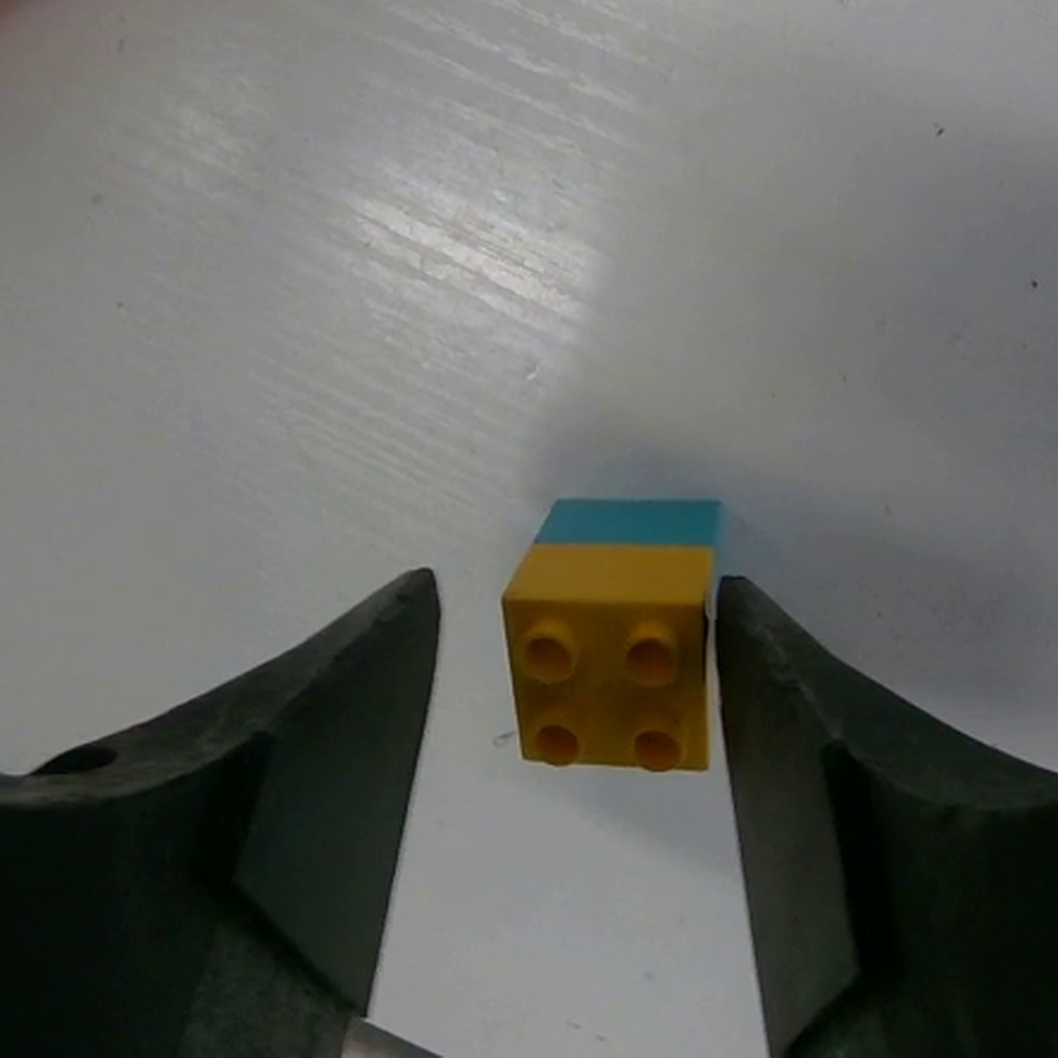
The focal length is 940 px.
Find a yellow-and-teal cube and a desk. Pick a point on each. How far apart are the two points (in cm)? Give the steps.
Yellow-and-teal cube: at (613, 673), depth ≈ 14.4 cm
Desk: at (971, 201), depth ≈ 14.6 cm
Difference across the image ≈ 9.2 cm
Depth difference = 14.6 − 14.4 = 0.2 cm
Total distance = √(difference across the image² + depth difference²) = √(9.2² + 0.2²) = 9.2 cm
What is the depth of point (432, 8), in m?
0.15
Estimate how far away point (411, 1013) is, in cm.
24.4
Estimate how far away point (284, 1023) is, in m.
0.08
